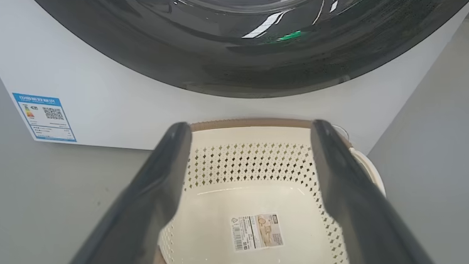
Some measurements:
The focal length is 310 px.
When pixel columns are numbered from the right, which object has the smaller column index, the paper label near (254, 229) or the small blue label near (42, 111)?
the paper label
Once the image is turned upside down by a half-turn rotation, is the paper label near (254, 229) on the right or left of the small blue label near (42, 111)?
left
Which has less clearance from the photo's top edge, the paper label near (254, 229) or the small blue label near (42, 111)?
the small blue label
